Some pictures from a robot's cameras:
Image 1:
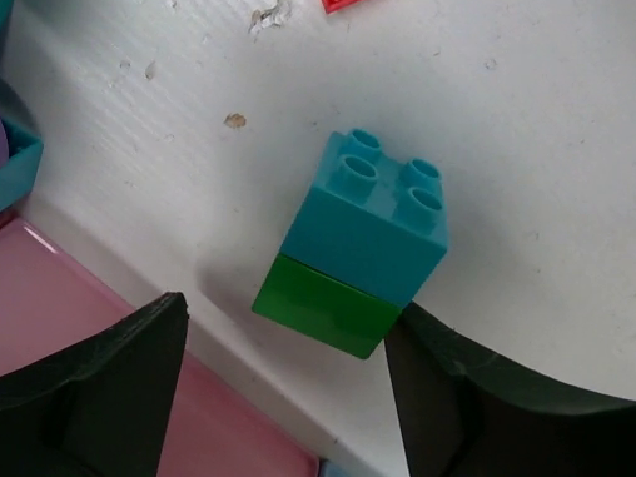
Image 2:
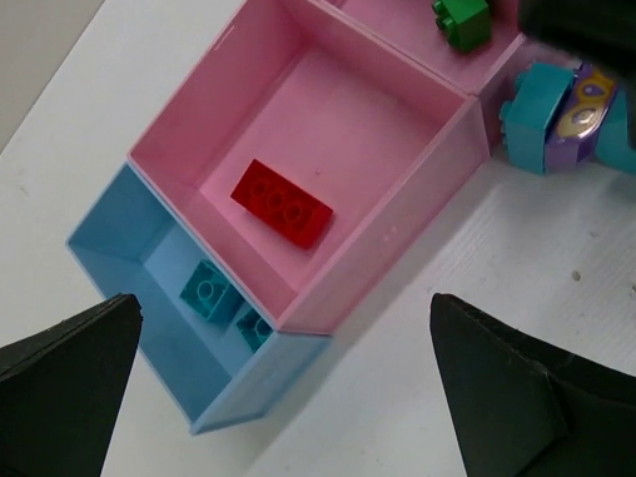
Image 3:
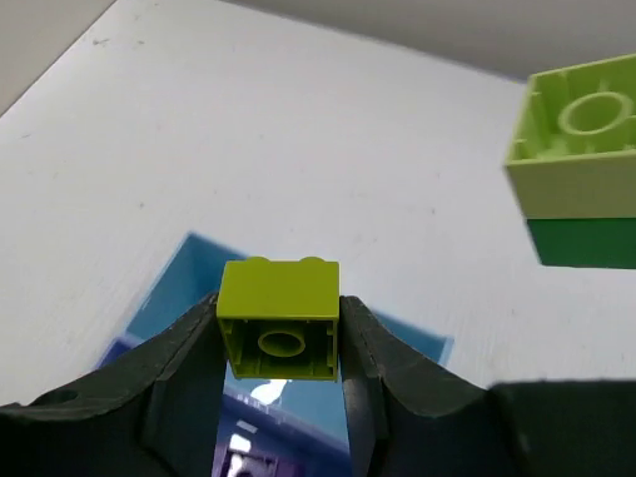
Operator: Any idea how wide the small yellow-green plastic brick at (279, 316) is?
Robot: 31 mm.
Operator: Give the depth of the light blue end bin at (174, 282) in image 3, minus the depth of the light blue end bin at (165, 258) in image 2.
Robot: -87 mm.
